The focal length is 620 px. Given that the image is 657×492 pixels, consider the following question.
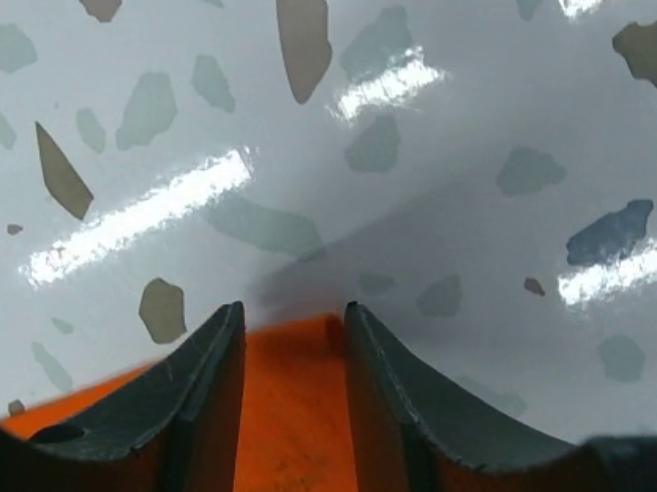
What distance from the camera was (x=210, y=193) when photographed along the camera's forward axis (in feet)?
0.500

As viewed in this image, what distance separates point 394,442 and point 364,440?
33 mm

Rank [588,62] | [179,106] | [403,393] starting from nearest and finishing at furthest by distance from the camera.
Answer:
1. [403,393]
2. [588,62]
3. [179,106]

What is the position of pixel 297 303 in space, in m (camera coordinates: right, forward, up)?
(-0.008, 0.156, -0.014)

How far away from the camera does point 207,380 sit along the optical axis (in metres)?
0.095

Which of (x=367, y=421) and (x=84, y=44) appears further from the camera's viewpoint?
(x=84, y=44)

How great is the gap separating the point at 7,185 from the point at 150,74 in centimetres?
5.4

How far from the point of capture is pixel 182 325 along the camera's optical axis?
6.51 inches

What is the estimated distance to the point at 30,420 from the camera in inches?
7.27

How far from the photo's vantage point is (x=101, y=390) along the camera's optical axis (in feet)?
0.579

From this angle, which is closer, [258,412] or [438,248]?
[438,248]

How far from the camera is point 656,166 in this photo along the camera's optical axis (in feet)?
0.423

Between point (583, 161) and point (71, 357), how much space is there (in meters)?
0.144

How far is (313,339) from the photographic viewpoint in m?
0.153

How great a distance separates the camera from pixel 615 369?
143 millimetres

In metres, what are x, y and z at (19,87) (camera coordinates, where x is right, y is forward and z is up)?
(-0.080, 0.156, 0.041)

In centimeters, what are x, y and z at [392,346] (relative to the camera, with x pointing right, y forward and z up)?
(1.1, 11.3, -1.8)

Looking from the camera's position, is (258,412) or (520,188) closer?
(520,188)

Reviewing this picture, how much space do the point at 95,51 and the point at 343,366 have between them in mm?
99

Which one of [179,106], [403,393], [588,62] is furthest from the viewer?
[179,106]

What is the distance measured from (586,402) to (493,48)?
0.083 m

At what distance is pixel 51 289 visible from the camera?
171 millimetres

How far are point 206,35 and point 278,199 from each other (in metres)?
0.041
